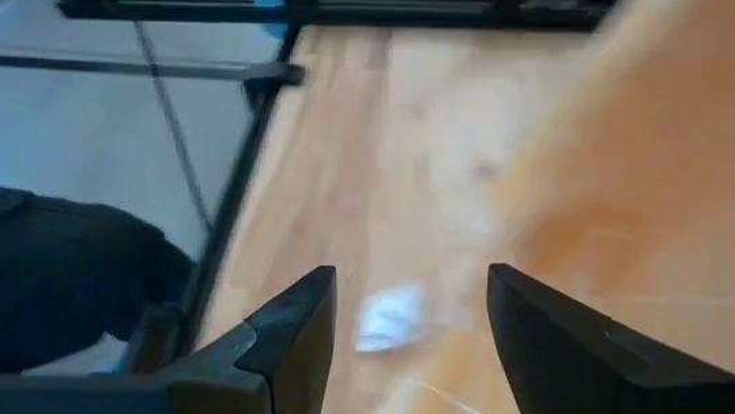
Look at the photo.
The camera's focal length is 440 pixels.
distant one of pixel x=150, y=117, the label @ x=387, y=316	pixel x=150, y=117
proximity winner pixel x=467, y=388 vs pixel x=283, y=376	pixel x=283, y=376
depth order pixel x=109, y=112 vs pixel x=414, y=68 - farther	pixel x=109, y=112
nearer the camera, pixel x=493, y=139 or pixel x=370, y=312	pixel x=370, y=312
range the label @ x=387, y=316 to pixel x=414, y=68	264 mm
